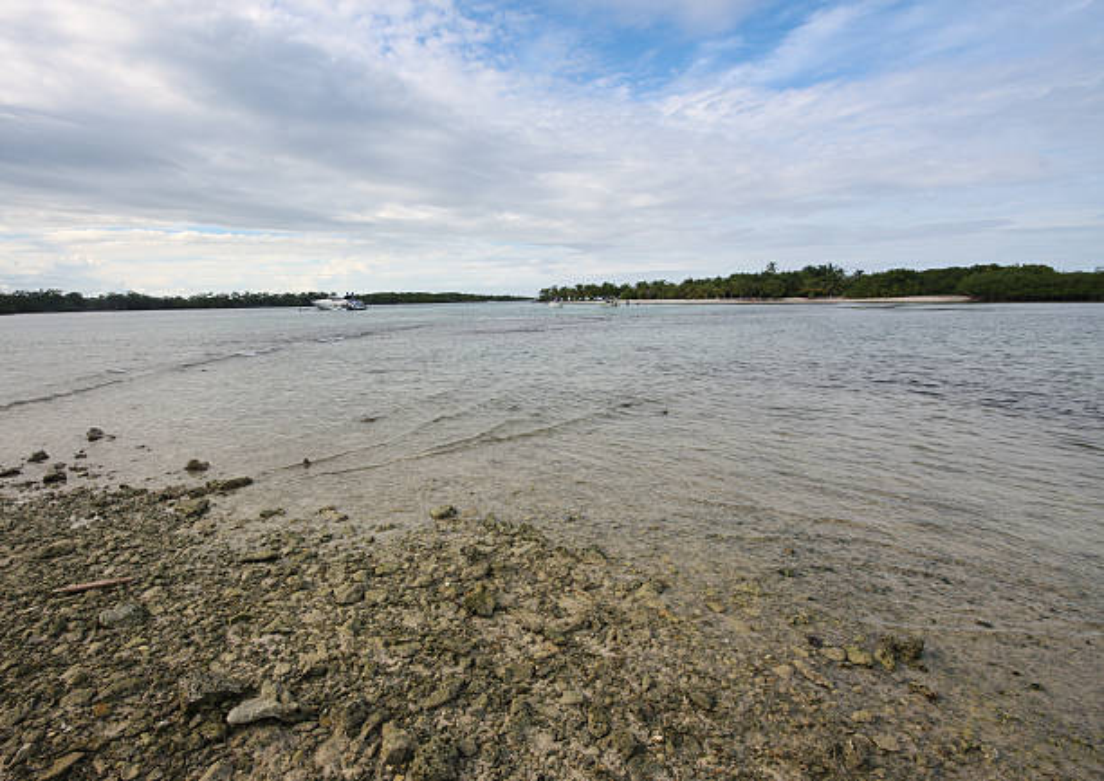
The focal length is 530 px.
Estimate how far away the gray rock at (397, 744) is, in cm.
378.0
